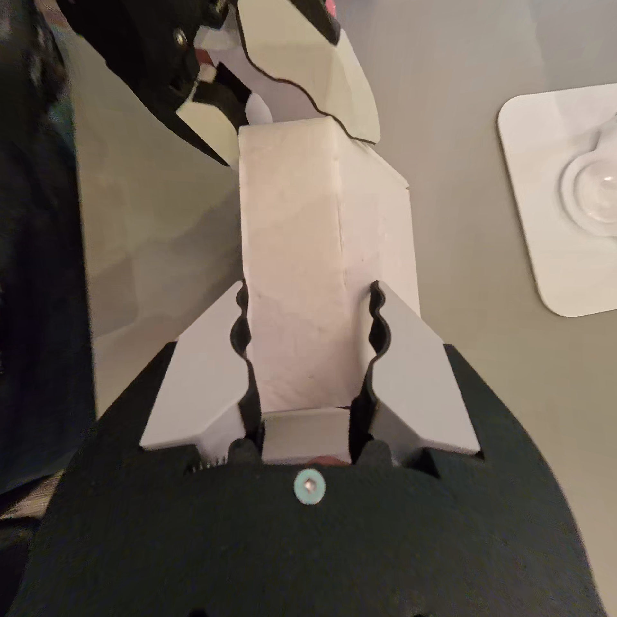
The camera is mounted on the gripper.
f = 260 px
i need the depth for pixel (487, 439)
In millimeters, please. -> 62 mm
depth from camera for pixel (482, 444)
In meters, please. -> 0.061 m
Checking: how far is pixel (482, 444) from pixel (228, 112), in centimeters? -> 18.7 cm
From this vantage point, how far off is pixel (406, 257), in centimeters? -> 19.6 cm
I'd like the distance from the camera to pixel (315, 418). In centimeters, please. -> 23.2 cm
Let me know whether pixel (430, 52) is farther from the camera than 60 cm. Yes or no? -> No
